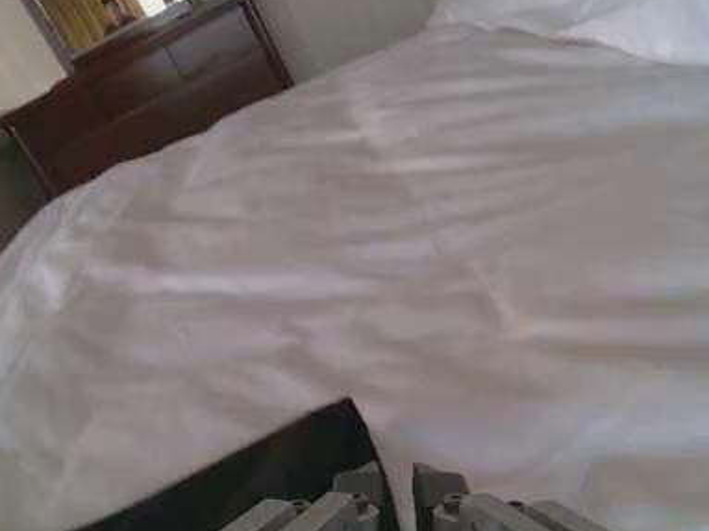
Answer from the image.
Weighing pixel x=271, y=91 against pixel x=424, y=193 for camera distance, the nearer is pixel x=424, y=193.
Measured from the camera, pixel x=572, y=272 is 0.39 m away.
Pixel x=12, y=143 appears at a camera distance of 3.09 m.
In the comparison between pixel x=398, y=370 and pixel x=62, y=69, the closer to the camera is pixel x=398, y=370.
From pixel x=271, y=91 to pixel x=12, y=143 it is 1.11 m.
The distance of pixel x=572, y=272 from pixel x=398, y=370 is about 0.11 m.
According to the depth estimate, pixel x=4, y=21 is 3.34 m from the camera.
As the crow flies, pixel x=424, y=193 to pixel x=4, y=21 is 3.33 m.
